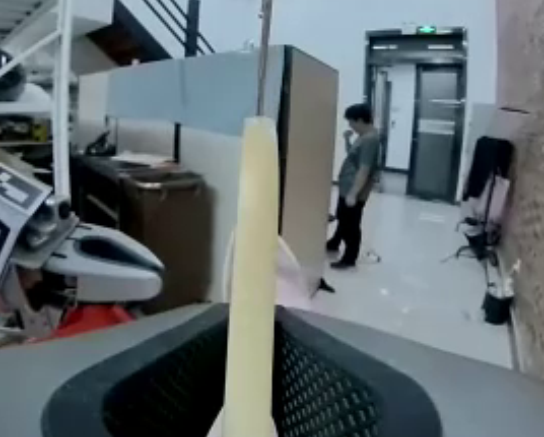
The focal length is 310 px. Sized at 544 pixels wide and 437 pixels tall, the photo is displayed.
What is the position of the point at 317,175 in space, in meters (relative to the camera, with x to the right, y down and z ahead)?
(0.342, -0.310, 2.262)

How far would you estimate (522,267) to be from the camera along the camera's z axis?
2.341 meters

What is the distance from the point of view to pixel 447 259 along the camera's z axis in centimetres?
368.4

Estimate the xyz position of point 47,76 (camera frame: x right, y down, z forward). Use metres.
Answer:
(-3.049, -1.785, 3.202)

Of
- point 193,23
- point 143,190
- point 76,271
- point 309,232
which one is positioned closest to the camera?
point 76,271

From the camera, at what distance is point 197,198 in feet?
6.117

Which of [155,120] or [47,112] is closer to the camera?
[47,112]

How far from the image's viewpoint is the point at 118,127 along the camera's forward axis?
2.604 metres

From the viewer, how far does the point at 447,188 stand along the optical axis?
19.601 ft

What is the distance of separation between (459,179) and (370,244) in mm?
3259

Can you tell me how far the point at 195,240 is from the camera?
2011 mm

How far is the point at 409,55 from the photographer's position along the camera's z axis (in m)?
5.577

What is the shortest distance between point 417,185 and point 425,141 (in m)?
0.969

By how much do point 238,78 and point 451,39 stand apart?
5.701 m

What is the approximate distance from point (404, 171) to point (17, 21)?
683.1 centimetres

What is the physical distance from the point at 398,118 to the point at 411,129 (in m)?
0.345

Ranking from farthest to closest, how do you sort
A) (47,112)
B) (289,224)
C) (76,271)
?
1. (289,224)
2. (47,112)
3. (76,271)

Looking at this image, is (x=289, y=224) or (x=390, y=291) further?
(x=390, y=291)

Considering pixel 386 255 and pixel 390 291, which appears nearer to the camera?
pixel 390 291

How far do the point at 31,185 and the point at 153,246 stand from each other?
156.7 cm

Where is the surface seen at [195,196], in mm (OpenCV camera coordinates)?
(-464, -128, 1840)

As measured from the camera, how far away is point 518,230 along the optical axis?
2674 mm

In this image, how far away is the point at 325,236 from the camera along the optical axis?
277.3cm
